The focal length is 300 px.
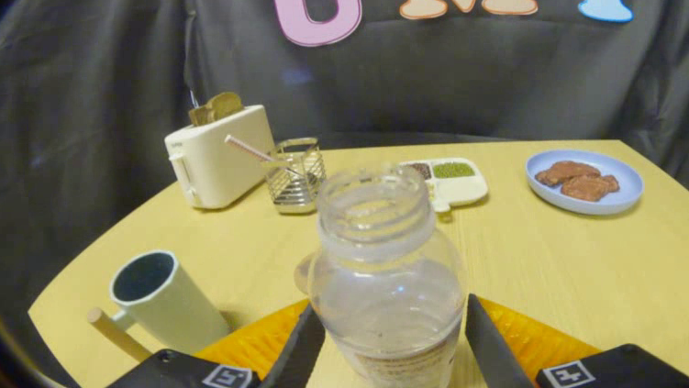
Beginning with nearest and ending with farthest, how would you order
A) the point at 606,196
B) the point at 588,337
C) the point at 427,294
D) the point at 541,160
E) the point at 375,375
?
1. the point at 427,294
2. the point at 375,375
3. the point at 588,337
4. the point at 606,196
5. the point at 541,160

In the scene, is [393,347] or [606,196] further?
[606,196]

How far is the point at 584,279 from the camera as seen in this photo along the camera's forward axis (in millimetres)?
210

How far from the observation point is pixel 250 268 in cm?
35.8

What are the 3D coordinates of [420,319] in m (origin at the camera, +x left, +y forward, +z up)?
(-0.026, 0.098, -0.053)

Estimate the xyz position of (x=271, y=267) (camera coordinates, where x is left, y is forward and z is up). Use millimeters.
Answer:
(92, 351, -101)

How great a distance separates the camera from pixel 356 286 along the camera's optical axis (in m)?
0.101

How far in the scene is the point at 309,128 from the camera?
0.901m

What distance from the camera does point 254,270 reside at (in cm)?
35.4

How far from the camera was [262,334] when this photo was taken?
111 mm

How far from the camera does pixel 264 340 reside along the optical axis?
0.106 metres

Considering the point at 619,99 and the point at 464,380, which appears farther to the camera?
the point at 619,99

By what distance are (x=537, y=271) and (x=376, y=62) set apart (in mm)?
680

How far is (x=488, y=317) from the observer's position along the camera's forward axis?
108 mm

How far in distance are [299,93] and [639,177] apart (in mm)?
863

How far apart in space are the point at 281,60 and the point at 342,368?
2.915 feet

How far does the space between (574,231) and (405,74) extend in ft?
1.970

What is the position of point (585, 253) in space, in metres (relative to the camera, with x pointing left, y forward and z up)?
(-0.249, 0.236, -0.077)

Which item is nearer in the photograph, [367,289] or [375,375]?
[367,289]

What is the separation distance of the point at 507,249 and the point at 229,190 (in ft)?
1.531

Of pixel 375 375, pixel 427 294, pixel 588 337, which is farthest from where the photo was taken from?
pixel 588 337

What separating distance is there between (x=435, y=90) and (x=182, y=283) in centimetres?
71.1

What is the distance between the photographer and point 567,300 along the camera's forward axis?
0.199 metres
